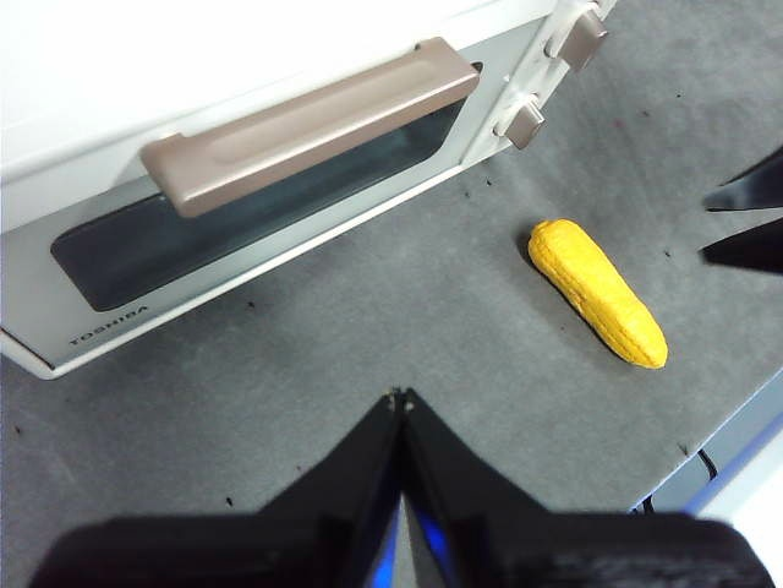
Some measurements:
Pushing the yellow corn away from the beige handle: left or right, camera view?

Right

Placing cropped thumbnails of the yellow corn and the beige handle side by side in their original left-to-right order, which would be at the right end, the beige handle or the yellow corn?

The yellow corn

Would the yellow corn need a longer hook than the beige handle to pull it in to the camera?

Yes

